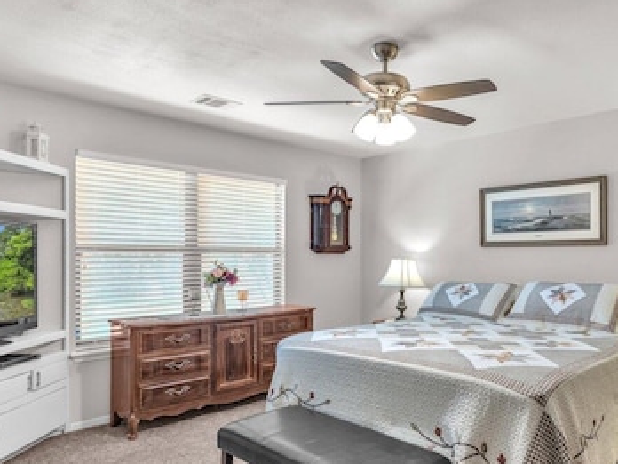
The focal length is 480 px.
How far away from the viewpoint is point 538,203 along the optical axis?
3.86m

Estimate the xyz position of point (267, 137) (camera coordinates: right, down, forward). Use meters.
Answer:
(-0.34, -0.87, 4.80)

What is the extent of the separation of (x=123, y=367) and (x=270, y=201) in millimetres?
1996

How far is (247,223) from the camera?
476 cm

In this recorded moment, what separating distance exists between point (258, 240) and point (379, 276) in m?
1.43

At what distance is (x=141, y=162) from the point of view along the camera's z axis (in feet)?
13.8

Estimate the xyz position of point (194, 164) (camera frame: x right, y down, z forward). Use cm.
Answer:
(-93, -56, 447)

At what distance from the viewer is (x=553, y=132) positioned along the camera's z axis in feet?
12.5

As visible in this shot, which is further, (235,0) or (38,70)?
(38,70)

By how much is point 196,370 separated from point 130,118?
204cm

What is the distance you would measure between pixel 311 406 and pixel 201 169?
8.26ft

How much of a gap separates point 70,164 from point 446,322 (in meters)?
3.01

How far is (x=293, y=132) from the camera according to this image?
14.9 ft

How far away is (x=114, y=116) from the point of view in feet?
13.6

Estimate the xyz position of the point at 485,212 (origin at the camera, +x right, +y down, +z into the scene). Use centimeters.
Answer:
(166, -18, 425)

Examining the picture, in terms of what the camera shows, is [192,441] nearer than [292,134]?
Yes

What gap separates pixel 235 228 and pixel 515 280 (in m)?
2.63

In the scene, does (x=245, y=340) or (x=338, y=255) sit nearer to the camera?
(x=245, y=340)

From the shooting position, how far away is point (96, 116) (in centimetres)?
406

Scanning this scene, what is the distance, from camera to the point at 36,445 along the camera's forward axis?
3.46 metres

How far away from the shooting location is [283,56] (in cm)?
290

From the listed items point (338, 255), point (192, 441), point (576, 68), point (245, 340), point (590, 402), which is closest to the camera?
point (590, 402)

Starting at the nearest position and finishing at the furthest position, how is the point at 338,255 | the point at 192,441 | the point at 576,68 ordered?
the point at 576,68, the point at 192,441, the point at 338,255
